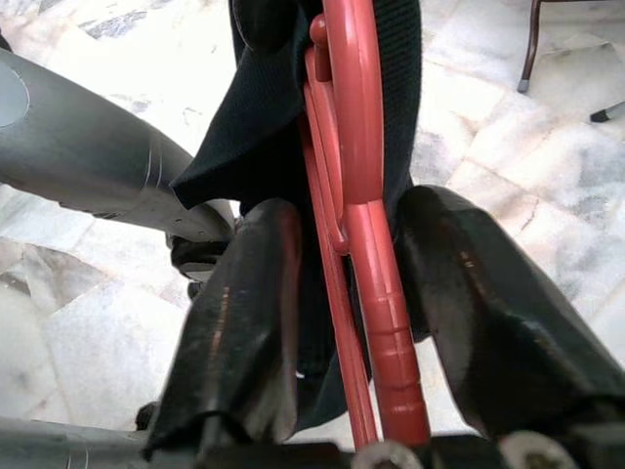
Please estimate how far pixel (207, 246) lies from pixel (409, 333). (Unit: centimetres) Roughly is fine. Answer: ~40 centimetres.
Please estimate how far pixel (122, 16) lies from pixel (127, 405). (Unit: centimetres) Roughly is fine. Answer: ~119 centimetres.
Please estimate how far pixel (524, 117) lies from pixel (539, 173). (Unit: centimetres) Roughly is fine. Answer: ~16 centimetres.
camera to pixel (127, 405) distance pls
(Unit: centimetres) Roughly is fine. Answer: ~75 centimetres.
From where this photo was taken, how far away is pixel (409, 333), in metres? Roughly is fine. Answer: ~0.07 metres.
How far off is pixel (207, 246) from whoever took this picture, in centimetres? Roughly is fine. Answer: ~45 centimetres.
